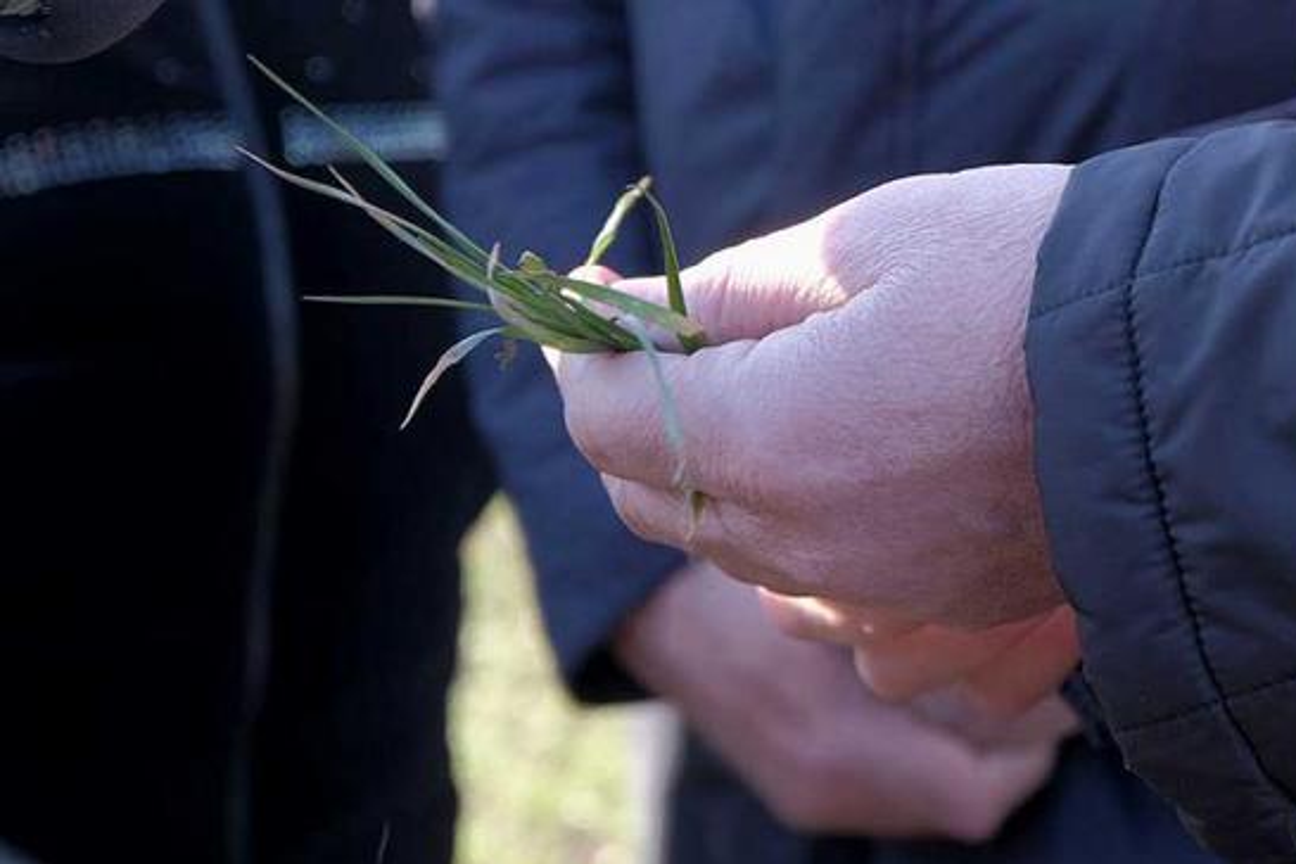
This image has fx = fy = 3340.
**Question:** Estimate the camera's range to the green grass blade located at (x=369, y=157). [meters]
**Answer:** 0.681 meters

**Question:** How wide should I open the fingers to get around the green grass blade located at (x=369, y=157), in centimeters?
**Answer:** 0.3 centimeters

